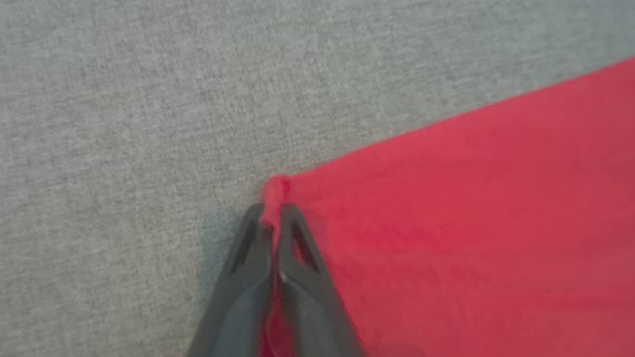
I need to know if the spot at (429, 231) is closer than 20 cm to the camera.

Yes.

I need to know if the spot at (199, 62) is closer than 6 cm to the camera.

No.

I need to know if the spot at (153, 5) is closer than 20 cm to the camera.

Yes.

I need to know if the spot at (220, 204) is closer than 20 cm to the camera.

Yes.

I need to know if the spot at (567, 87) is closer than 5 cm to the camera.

No.

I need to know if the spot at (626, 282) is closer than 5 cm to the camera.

No.

